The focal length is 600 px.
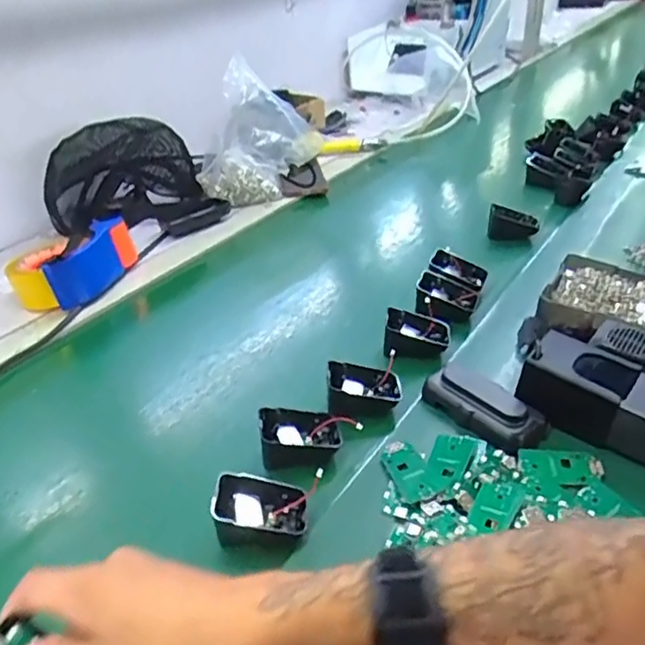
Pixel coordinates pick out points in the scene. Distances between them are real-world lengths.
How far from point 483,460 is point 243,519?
7.60 inches

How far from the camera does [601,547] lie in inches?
11.27

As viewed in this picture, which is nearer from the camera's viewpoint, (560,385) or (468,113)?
(560,385)

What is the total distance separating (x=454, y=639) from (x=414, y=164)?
106.7 cm

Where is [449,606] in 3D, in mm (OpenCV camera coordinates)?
(61, 136, 287)

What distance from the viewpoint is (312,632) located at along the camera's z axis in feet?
0.94

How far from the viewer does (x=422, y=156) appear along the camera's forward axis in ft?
4.09

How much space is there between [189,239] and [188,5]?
1.01m

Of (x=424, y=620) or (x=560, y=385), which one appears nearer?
(x=424, y=620)

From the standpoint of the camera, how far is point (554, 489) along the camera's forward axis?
463mm

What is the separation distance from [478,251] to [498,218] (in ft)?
0.18

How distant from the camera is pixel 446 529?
0.43 meters

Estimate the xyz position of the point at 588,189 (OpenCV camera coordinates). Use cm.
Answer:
(43.0, -21.6, 96.8)

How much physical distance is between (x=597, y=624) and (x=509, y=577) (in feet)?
0.14

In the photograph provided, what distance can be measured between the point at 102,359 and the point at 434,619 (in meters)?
0.61

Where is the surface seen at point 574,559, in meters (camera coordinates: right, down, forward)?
(0.120, 0.113, 0.284)

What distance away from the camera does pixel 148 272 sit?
0.78 m

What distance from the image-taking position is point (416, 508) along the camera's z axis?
0.45 m

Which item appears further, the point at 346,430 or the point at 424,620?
the point at 346,430

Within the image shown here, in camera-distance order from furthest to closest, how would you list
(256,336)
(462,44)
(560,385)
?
(462,44) → (256,336) → (560,385)

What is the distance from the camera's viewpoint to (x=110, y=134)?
948mm

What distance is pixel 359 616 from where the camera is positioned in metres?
0.29

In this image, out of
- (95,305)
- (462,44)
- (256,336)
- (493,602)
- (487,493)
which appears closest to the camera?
(493,602)
